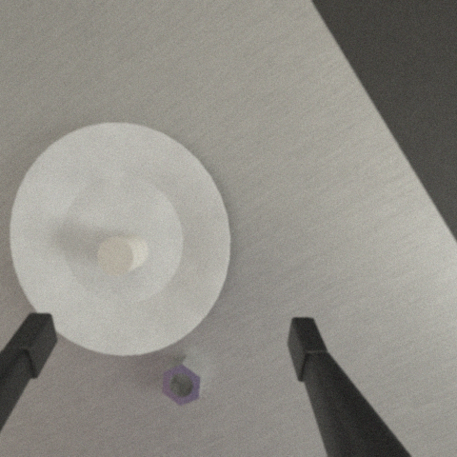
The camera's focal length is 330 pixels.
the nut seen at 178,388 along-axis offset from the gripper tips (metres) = 0.144
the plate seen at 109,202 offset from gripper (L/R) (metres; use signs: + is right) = -0.089
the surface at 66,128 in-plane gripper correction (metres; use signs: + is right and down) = -0.138, -0.033
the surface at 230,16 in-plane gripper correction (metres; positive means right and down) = 0.037, -0.136
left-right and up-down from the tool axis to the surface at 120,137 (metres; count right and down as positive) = -0.072, -0.028
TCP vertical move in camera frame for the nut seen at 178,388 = down
